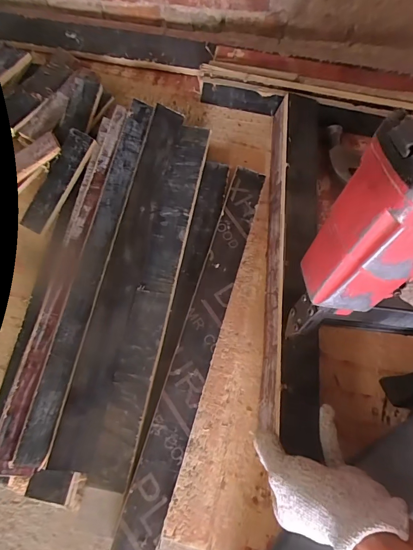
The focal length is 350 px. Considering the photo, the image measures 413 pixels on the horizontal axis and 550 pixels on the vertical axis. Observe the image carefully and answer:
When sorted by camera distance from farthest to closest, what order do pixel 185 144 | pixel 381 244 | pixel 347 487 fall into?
pixel 185 144 > pixel 347 487 > pixel 381 244

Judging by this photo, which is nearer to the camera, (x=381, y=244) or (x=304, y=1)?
(x=381, y=244)

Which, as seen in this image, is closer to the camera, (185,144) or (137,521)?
(137,521)

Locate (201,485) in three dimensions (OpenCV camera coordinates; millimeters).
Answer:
(-6, 248, 407)

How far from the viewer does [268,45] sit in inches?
26.87

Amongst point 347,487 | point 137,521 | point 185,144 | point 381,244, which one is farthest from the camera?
point 185,144

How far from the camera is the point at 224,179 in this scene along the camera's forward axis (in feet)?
1.746

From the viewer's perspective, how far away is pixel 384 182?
214 millimetres

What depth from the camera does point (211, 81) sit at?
559mm

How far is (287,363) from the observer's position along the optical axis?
393 mm

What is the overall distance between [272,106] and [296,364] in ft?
1.366

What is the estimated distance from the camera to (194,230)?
0.491 m

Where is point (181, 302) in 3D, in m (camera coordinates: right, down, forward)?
(-0.033, 0.036, 0.450)

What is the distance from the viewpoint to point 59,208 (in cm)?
51.1

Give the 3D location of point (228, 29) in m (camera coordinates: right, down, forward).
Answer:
(0.043, -0.476, 0.670)

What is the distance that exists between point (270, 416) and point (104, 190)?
1.161 ft

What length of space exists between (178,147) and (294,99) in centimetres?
18.6

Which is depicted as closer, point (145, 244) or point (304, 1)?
point (145, 244)

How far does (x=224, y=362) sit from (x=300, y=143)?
32.8 cm

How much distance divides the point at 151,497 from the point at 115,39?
714 mm

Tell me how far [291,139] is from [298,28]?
0.318m

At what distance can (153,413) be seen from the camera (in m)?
0.404

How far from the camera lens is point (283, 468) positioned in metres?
0.313
